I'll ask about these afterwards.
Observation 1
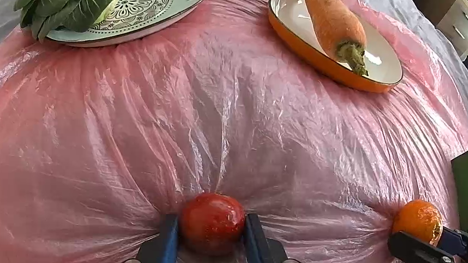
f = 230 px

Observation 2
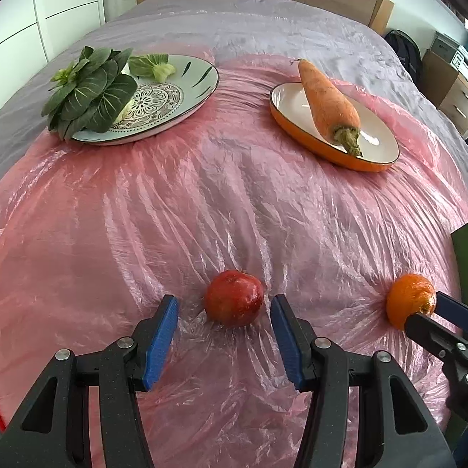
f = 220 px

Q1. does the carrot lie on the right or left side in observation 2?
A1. right

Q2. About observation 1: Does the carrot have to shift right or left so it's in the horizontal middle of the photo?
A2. left

